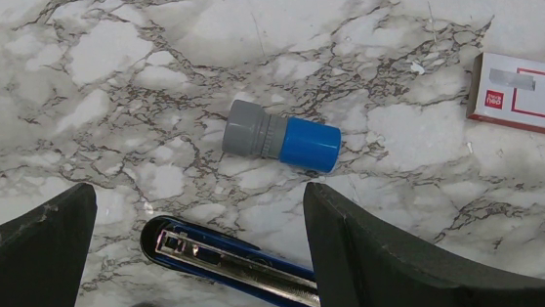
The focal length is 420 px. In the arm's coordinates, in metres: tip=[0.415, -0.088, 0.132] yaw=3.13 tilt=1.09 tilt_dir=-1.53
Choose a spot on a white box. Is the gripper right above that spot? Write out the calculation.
White box: at (529, 95)
Going straight down, the gripper lands at: (227, 209)
Offset right in the image ≈ 0.177 m
Offset up in the image ≈ 0.063 m
Image right, in the arm's axes = (cos(yaw), sin(yaw)) = (cos(3.13), sin(3.13)) = (-1.000, 0.012)
Image up, in the arm's axes = (-sin(yaw), cos(yaw)) = (-0.012, -1.000)
Move = offset right × image right + offset up × image up = 0.177 × (-1.000, 0.012) + 0.063 × (-0.012, -1.000) = (-0.178, -0.061) m
New position = tip + move = (0.415, -0.088) + (-0.178, -0.061) = (0.237, -0.149) m
Length of the move = √((-0.178)² + (-0.061)²) = 0.188 m
Lined up (within 0.02 m)? 0.188 ≥ 0.02, so no
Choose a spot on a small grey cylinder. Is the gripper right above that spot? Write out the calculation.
Small grey cylinder: at (256, 129)
Going straight down, the gripper lands at: (227, 209)
Offset right in the image ≈ 0.020 m
Offset up in the image ≈ 0.043 m
Image right, in the arm's axes = (cos(yaw), sin(yaw)) = (cos(3.13), sin(3.13)) = (-1.000, 0.012)
Image up, in the arm's axes = (-sin(yaw), cos(yaw)) = (-0.012, -1.000)
Move = offset right × image right + offset up × image up = 0.020 × (-1.000, 0.012) + 0.043 × (-0.012, -1.000) = (-0.021, -0.043) m
New position = tip + move = (0.415, -0.088) + (-0.021, -0.043) = (0.394, -0.131) m
Length of the move = √((-0.021)² + (-0.043)²) = 0.048 m
Lined up (within 0.02 m)? 0.048 ≥ 0.02, so no
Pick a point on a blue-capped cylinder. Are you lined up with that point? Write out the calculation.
Blue-capped cylinder: at (296, 141)
Going straight down, the gripper lands at: (227, 209)
Offset right in the image ≈ 0.042 m
Offset up in the image ≈ 0.035 m
Image right, in the arm's axes = (cos(yaw), sin(yaw)) = (cos(3.13), sin(3.13)) = (-1.000, 0.012)
Image up, in the arm's axes = (-sin(yaw), cos(yaw)) = (-0.012, -1.000)
Move = offset right × image right + offset up × image up = 0.042 × (-1.000, 0.012) + 0.035 × (-0.012, -1.000) = (-0.042, -0.034) m
New position = tip + move = (0.415, -0.088) + (-0.042, -0.034) = (0.373, -0.122) m
Length of the move = √((-0.042)² + (-0.034)²) = 0.054 m
Lined up (within 0.02 m)? 0.054 ≥ 0.02, so no
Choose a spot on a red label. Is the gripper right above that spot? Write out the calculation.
Red label: at (495, 97)
Going straight down, the gripper lands at: (227, 209)
Offset right in the image ≈ 0.158 m
Offset up in the image ≈ 0.062 m
Image right, in the arm's axes = (cos(yaw), sin(yaw)) = (cos(3.13), sin(3.13)) = (-1.000, 0.012)
Image up, in the arm's axes = (-sin(yaw), cos(yaw)) = (-0.012, -1.000)
Move = offset right × image right + offset up × image up = 0.158 × (-1.000, 0.012) + 0.062 × (-0.012, -1.000) = (-0.159, -0.060) m
New position = tip + move = (0.415, -0.088) + (-0.159, -0.060) = (0.256, -0.148) m
Length of the move = √((-0.159)² + (-0.060)²) = 0.170 m
Lined up (within 0.02 m)? 0.170 ≥ 0.02, so no
